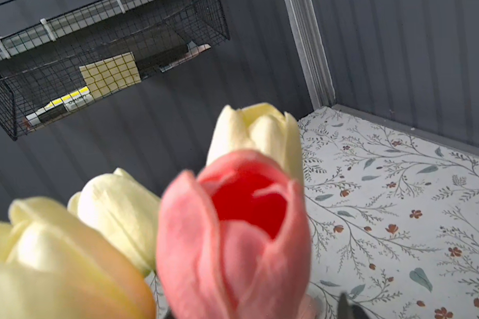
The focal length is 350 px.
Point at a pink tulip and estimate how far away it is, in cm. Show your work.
Position in the image: (234, 243)
Edges: (156, 251), (310, 251)
Size in the image = 310 - 156 = 154 px
Actual size ≈ 3.2 cm
Distance = focal length · actual size / size in the image = 350 · 3.2 / 154 = 7.3 cm
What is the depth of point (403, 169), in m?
0.565
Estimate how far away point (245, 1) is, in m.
0.753
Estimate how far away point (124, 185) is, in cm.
13.9
